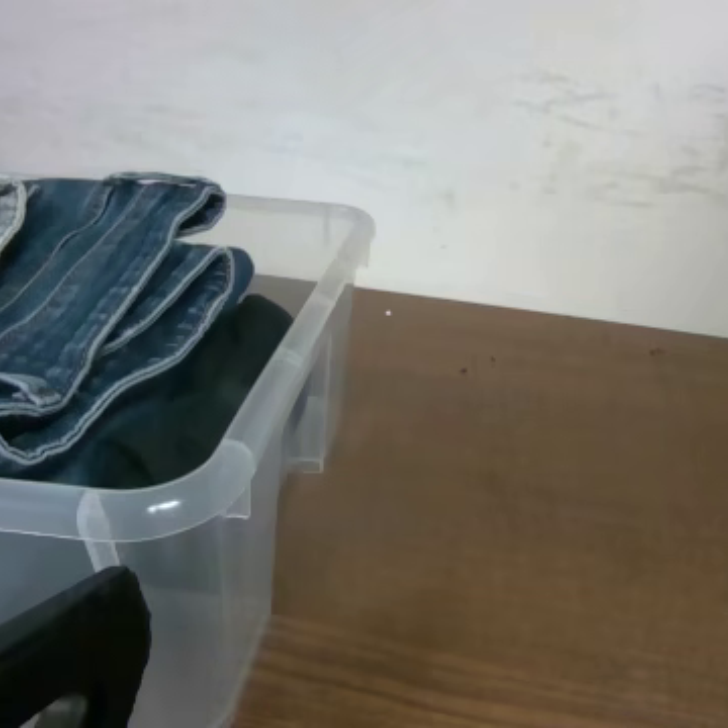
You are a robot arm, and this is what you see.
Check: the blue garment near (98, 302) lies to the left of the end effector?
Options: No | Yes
Yes

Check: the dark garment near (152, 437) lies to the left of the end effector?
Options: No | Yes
Yes

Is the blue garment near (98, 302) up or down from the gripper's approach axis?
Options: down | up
down

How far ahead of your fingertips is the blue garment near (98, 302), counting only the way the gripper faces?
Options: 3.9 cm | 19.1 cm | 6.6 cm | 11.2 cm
19.1 cm

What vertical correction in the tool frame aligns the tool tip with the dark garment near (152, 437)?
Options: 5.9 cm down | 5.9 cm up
5.9 cm down

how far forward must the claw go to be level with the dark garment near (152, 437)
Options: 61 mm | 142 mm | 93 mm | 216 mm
142 mm

